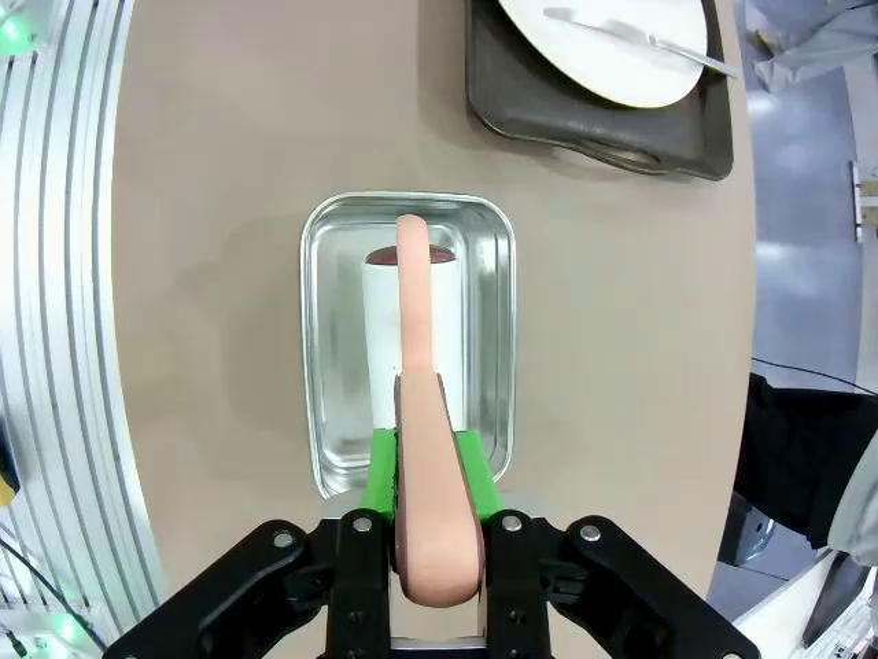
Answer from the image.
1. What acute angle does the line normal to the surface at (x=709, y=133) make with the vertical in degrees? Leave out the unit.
44
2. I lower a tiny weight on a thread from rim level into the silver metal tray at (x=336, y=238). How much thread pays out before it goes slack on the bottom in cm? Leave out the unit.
5.6
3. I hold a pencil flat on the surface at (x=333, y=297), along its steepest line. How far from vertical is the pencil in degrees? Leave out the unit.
88
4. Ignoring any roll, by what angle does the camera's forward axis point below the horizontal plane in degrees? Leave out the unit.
68
